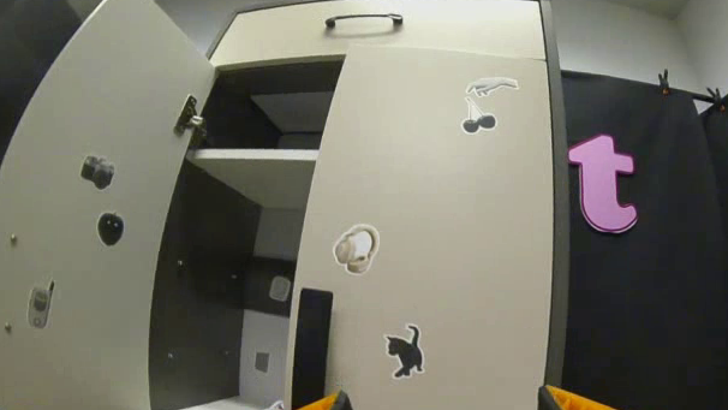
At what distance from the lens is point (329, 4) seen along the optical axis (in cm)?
57.6

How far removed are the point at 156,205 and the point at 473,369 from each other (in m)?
0.46

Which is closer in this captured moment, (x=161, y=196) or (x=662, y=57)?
(x=161, y=196)

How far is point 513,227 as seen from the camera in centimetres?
36.7

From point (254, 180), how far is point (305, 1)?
37.0cm

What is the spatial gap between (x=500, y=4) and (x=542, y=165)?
330 millimetres

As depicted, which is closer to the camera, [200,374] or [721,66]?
[200,374]

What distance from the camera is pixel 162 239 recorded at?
50.7 centimetres

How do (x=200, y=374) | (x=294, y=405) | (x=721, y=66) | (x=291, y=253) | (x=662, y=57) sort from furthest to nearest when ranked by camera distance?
(x=662, y=57) > (x=721, y=66) > (x=291, y=253) > (x=200, y=374) > (x=294, y=405)

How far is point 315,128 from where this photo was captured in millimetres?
794

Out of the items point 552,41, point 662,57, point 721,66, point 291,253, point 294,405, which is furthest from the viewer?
point 662,57

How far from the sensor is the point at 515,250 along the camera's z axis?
14.11 inches

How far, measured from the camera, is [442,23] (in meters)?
0.50

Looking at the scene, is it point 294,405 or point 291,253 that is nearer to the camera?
point 294,405

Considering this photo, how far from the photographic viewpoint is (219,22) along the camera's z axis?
1.89 m

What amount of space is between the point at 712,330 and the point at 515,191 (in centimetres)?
74.3

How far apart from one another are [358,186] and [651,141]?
2.846 ft

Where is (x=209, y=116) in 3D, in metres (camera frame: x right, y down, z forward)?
(-0.258, -0.161, 0.578)

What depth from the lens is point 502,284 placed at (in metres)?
0.35

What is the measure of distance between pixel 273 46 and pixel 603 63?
1.53 metres

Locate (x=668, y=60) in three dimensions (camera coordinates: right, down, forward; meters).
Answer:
(1.439, -0.838, 1.311)

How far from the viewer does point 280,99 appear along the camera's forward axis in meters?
0.68

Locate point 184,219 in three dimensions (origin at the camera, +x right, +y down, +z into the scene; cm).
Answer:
(-28.5, 2.4, 55.8)
